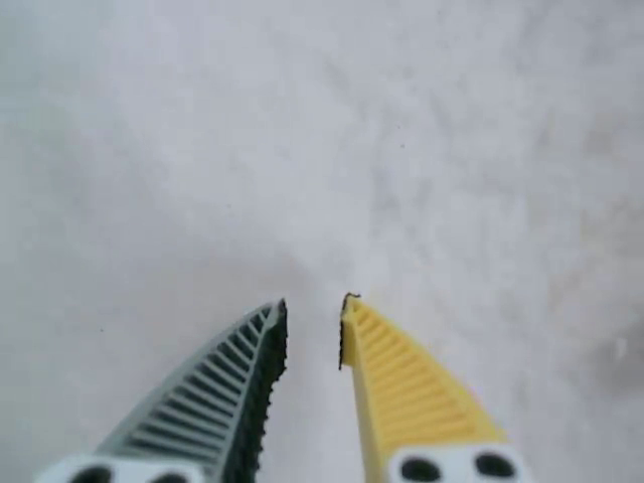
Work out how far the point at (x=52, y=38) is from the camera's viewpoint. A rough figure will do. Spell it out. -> one hundred fifty-three millimetres
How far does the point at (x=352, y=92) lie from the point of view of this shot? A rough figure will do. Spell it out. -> one hundred forty-four millimetres
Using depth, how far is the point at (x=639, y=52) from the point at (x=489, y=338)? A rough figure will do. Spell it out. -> ninety-nine millimetres
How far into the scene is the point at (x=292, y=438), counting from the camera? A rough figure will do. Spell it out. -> one hundred forty-seven millimetres
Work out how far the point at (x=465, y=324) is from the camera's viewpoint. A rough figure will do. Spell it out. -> one hundred forty-two millimetres
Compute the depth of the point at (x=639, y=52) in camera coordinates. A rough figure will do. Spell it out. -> one hundred thirty-eight millimetres
